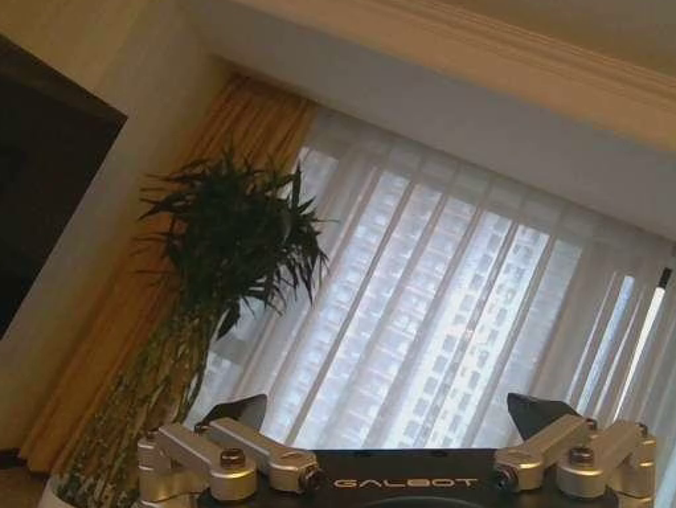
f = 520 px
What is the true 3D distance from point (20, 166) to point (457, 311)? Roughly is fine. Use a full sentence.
The actual distance between point (20, 166) and point (457, 311) is close to 73 in.
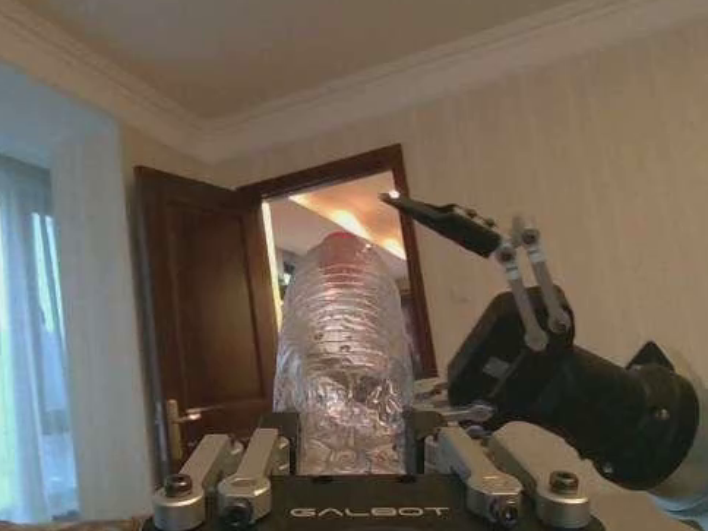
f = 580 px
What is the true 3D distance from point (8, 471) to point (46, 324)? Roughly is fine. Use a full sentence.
The actual distance between point (8, 471) and point (46, 324) is close to 26 in.
